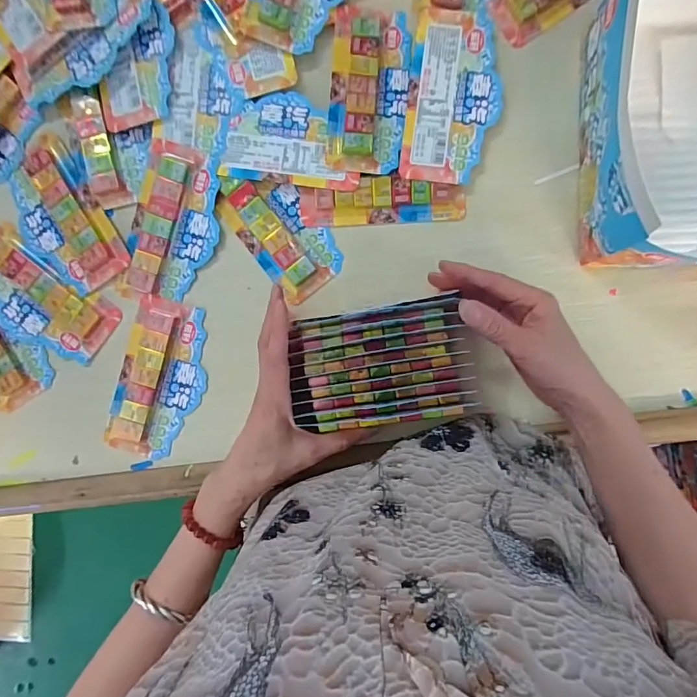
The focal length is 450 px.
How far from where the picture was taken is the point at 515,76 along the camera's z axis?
0.40 meters

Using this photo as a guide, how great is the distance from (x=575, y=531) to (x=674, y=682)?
4.76 inches

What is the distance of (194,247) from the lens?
413 mm

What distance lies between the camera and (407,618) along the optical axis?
190 millimetres

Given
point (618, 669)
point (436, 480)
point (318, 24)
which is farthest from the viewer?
point (318, 24)

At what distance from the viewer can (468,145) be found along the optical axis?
15.50 inches

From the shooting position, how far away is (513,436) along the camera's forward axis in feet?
1.25

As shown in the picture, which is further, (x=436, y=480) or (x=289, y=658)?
(x=436, y=480)

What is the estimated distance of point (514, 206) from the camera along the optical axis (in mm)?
403

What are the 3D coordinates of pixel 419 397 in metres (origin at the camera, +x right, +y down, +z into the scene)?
(0.059, 0.040, 0.375)

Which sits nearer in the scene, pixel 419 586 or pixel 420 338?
pixel 419 586

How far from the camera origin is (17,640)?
1.17 metres

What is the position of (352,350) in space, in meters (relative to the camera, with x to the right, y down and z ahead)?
(0.003, 0.001, 0.376)

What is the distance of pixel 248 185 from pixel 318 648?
358mm

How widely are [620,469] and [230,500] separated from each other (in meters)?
0.29

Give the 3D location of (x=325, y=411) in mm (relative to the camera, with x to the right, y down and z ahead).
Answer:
(-19, 52, 376)

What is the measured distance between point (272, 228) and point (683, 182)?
0.35 m

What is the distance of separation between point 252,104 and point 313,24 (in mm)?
86

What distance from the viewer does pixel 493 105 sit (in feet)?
1.28

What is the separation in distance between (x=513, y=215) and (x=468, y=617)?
1.082ft

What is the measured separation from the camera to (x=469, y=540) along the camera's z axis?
246 millimetres

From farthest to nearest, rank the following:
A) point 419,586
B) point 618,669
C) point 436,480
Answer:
point 436,480, point 419,586, point 618,669

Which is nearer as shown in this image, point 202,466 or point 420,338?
point 420,338
